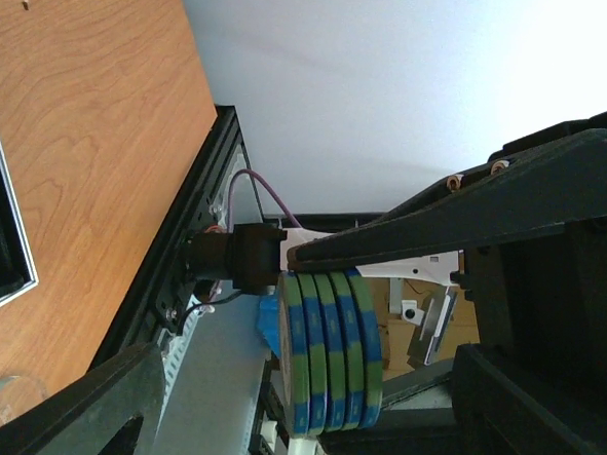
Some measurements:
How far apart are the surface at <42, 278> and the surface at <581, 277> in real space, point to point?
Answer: around 34.4 cm
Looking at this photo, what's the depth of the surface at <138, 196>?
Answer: around 43.8 cm
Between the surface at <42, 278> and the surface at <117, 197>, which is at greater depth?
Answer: the surface at <117, 197>
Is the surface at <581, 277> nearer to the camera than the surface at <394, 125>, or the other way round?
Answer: the surface at <581, 277>
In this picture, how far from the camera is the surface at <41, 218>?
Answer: around 30.9 cm
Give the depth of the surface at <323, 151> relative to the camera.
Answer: around 77.8 cm
